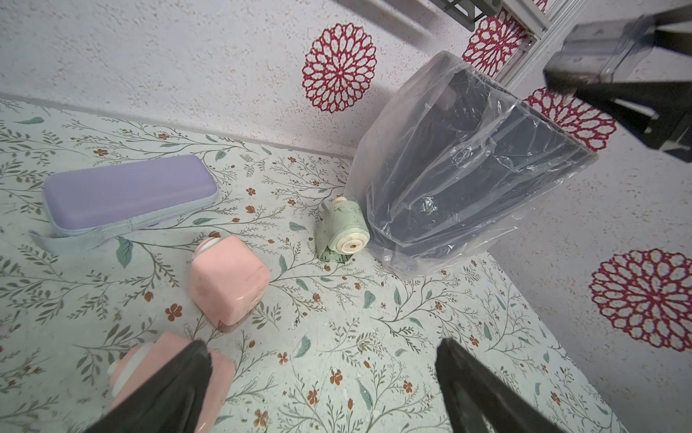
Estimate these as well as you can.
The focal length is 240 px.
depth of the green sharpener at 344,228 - 34 centimetres
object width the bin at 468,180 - 24 centimetres
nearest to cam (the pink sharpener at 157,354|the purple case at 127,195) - The pink sharpener
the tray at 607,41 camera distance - 22 centimetres
